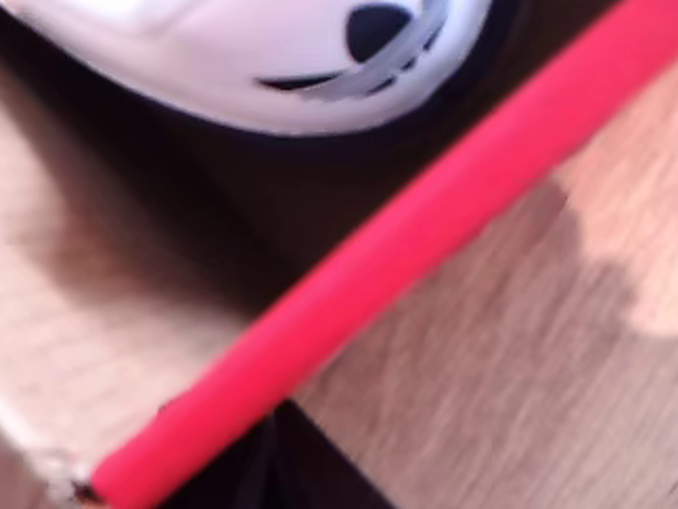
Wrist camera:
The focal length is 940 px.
If I'm looking through this camera, how far away is the spot at (x=530, y=482)? Use mm.
=> about 186 mm
What is the Euclidean distance between the spot at (x=312, y=449) and the spot at (x=540, y=193)? Use mm.
=> about 88 mm
What's the z-distance of the spot at (x=538, y=507) from the camera? Use mm.
=> about 186 mm
How far into the scene is the spot at (x=540, y=193), counting from the camera? Use mm.
=> about 184 mm
the camera and the spot at (x=633, y=422) less than 390 mm apart?
=> yes
What depth does the camera see the spot at (x=601, y=348) at? Use mm.
=> about 182 mm
What's the depth to the spot at (x=593, y=348)? Use mm.
=> about 183 mm
How far off is the spot at (x=312, y=449) from whoever took this picture? Use mm.
=> about 115 mm
